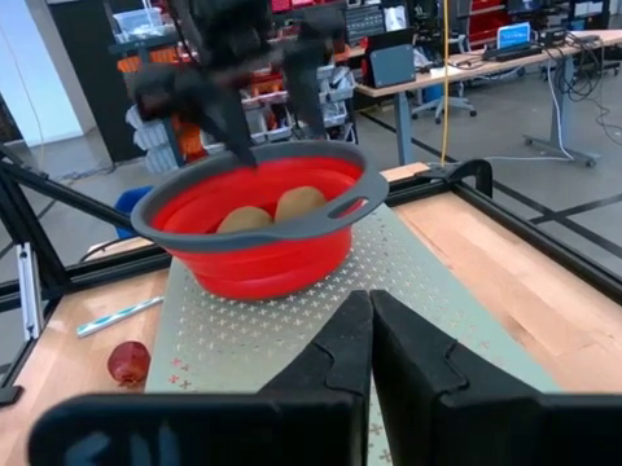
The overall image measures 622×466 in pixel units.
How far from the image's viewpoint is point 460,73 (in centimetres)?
222.7

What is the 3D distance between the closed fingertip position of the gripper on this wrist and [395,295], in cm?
20.1

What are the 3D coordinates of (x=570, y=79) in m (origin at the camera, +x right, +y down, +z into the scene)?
(1.714, -1.013, 2.674)

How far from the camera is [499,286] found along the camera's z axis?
52.3 centimetres

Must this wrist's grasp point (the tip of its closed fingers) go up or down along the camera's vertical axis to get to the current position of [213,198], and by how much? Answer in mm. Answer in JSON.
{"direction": "up", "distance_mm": 53}

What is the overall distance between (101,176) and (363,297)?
4645mm

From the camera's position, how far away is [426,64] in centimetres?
240.5

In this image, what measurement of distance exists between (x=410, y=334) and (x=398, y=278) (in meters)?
0.248

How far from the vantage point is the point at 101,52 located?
13.207 feet

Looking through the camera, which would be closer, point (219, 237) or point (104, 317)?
point (219, 237)

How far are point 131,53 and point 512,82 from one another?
14.402 ft

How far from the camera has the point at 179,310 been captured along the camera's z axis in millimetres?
338

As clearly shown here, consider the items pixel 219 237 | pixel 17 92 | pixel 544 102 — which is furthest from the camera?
pixel 17 92

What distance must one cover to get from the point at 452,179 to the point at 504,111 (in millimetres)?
3823

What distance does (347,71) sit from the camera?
7.339ft

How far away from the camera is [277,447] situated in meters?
0.035

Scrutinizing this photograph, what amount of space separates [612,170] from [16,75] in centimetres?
558.2

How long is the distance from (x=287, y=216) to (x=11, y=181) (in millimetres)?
495

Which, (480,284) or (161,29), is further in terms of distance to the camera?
(161,29)

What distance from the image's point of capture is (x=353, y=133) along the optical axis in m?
2.371

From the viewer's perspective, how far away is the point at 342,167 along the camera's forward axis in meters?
0.392

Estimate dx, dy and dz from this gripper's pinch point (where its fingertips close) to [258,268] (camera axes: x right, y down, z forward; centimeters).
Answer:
(-5.0, 0.6, 18.1)

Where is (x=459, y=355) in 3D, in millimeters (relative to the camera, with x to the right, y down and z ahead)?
(25, 20, 68)

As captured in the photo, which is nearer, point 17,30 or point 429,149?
point 429,149

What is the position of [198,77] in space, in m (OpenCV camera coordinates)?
(-0.084, -0.117, 0.315)

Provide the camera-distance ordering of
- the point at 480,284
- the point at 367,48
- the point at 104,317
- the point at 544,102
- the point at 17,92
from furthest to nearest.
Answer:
1. the point at 17,92
2. the point at 544,102
3. the point at 367,48
4. the point at 104,317
5. the point at 480,284

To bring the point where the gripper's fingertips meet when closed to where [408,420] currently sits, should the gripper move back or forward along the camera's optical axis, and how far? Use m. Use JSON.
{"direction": "back", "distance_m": 0.039}
